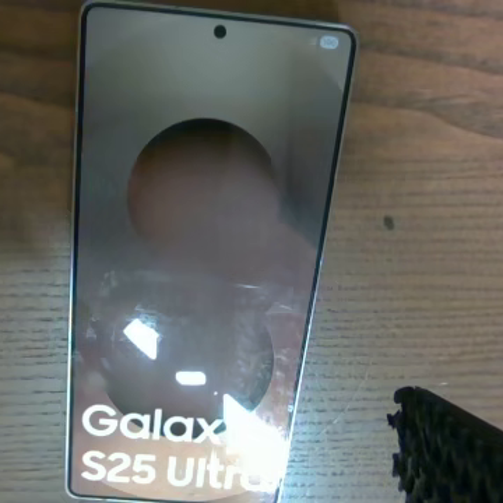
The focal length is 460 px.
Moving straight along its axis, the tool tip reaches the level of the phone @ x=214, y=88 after 64 millimetres.
